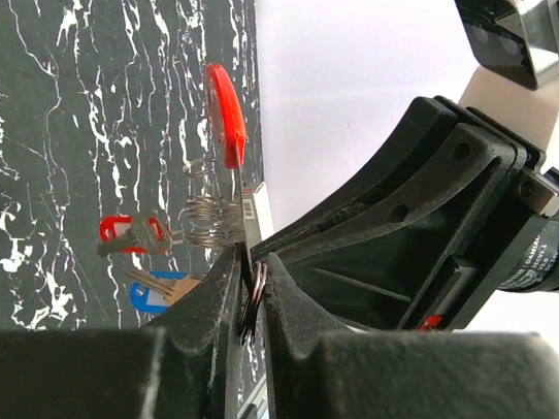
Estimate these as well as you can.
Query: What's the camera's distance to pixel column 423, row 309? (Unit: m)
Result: 0.182 m
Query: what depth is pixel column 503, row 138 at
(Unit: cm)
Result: 15.6 cm
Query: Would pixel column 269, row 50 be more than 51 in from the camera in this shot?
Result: no
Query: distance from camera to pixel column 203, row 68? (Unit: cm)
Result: 52.4 cm
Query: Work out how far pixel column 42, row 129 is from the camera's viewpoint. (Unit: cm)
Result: 27.8 cm
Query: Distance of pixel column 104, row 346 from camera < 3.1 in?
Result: yes
